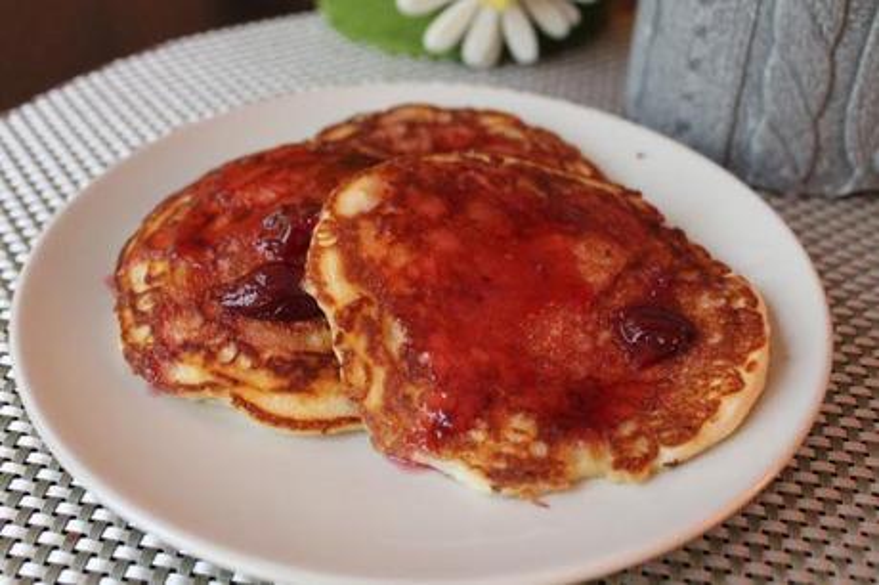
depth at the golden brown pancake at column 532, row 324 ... 395 mm.
